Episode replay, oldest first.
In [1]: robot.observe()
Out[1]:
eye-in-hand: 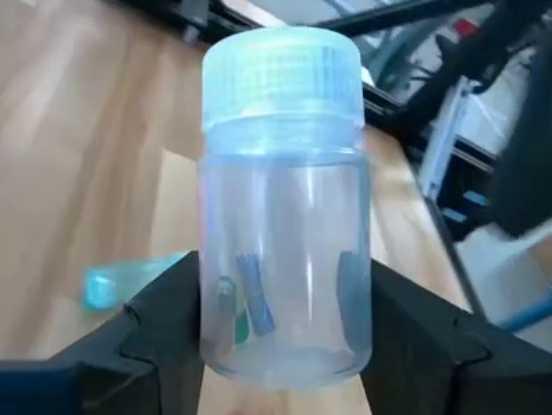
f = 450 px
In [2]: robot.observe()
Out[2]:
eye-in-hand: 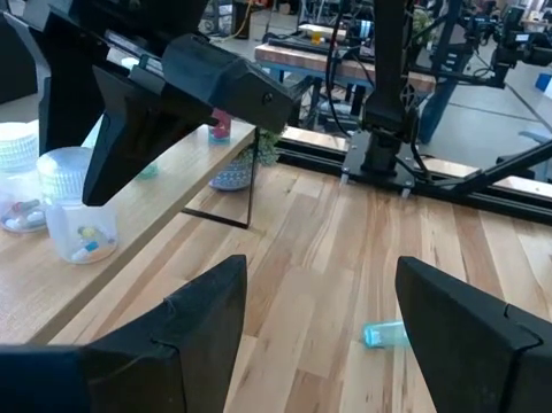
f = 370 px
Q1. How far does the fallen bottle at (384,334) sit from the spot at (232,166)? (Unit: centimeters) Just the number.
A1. 31.0

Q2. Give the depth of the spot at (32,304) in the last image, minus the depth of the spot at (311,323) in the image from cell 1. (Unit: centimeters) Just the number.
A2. 11.6

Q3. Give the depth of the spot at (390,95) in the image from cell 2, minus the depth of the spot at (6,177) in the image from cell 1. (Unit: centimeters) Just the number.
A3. 31.9

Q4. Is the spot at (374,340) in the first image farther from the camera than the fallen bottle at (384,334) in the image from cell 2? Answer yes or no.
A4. no

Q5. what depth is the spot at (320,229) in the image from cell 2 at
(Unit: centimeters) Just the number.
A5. 52.5

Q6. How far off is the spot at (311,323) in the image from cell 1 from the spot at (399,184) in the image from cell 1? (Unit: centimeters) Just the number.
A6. 47.7

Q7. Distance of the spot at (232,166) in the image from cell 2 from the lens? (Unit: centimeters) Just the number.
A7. 54.6

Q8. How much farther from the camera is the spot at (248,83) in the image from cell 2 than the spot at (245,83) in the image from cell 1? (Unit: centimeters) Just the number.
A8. 8.6

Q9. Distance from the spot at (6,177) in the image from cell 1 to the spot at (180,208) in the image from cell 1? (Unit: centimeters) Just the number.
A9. 11.1

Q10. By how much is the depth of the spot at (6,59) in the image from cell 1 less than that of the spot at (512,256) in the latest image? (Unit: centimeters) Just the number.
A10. 20.8

